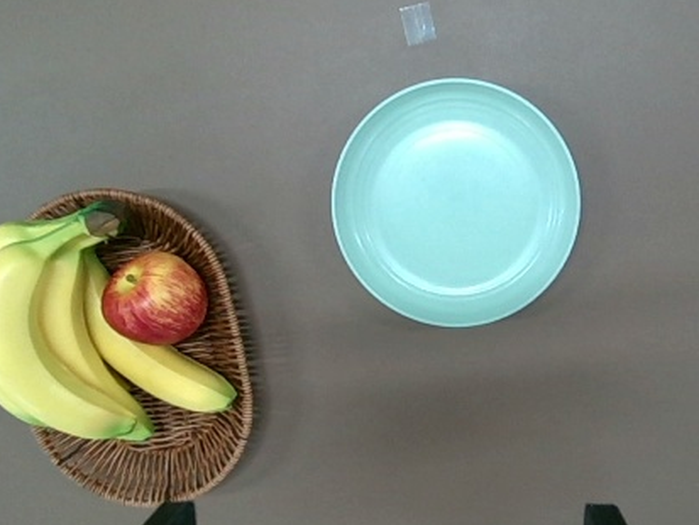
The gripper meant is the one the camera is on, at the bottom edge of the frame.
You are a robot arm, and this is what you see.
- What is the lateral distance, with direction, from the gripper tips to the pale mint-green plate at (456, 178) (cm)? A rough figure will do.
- Around 3 cm right.
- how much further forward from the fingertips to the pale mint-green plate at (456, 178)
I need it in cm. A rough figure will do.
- The pale mint-green plate at (456, 178) is 38 cm ahead.
